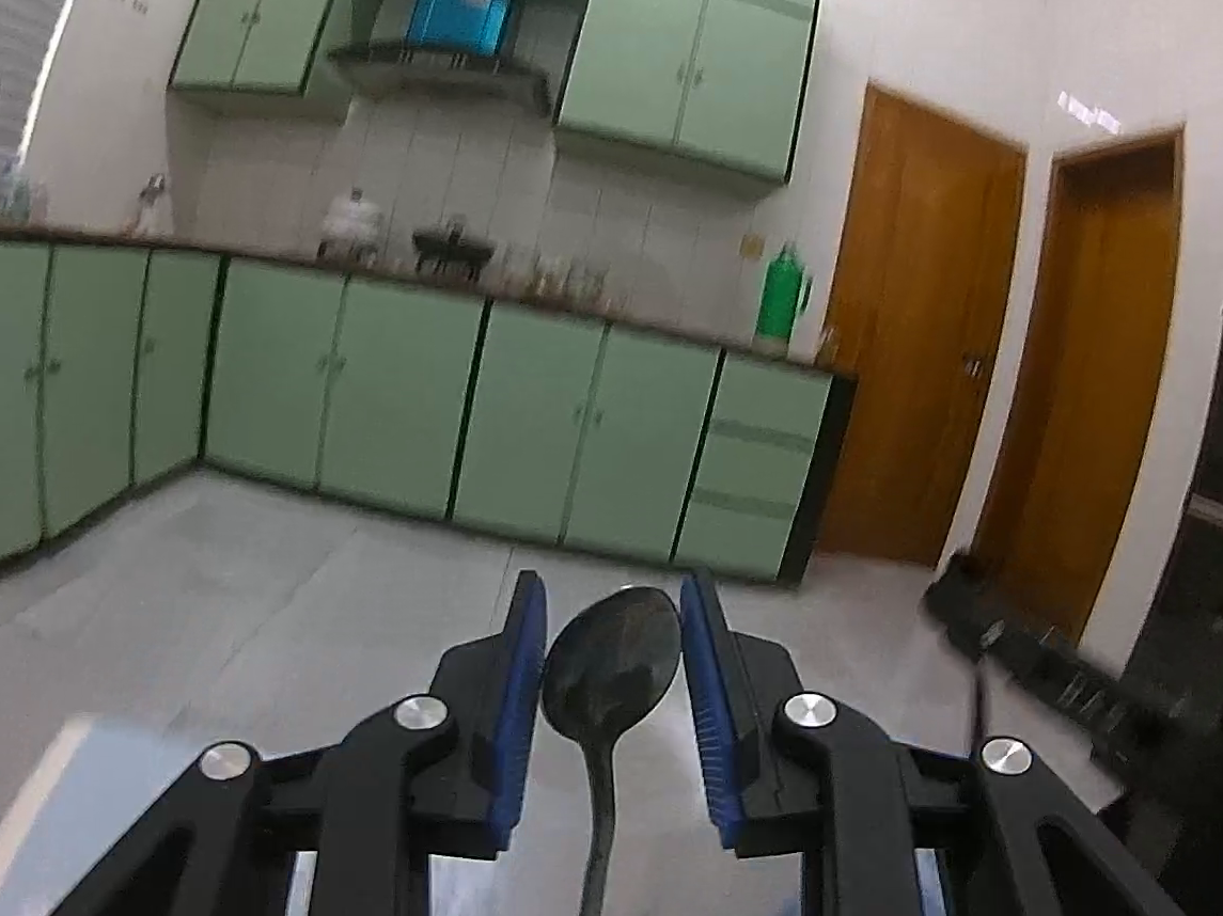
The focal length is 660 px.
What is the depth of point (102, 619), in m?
1.024
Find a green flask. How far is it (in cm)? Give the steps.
Position in the image: (786, 287)
Edges: (775, 345), (794, 246)
Size in the image = √((794 − 775)² + (345 − 246)²) = 101 px
Actual size ≈ 33.4 cm
Depth = focal length × actual size / size in the image = 660 × 33.4 / 101 = 218.3 cm
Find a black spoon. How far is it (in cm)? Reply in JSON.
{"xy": [609, 673], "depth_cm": 11.3}
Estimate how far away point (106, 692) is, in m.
0.837
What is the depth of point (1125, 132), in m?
1.863
